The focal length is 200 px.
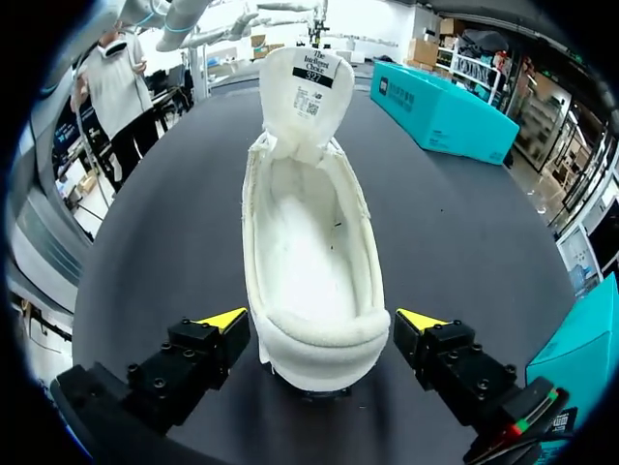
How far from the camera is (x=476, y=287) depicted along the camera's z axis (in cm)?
18.4

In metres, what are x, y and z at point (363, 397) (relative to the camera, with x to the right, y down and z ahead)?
(0.033, 0.131, 0.127)

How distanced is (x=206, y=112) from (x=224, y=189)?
0.46 m

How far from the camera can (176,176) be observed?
0.28 m

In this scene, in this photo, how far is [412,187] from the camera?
0.896 ft

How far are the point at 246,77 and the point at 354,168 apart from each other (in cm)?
114.2

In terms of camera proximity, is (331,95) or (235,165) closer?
(331,95)

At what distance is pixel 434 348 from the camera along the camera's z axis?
0.07 m

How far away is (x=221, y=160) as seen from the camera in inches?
11.84

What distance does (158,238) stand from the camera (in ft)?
0.67

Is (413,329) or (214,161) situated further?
(214,161)

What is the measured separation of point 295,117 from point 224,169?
20.3cm

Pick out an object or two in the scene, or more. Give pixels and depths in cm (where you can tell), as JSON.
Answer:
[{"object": "printed label", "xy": [311, 71], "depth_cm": 10.9}, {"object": "shoe", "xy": [309, 263]}]

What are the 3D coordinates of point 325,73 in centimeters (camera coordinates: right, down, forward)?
(0.2, -11.5, 10.7)

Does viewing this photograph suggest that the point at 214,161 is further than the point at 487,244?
Yes

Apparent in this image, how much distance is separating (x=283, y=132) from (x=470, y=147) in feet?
1.43

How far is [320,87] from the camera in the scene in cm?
11.6

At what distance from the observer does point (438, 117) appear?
0.942ft
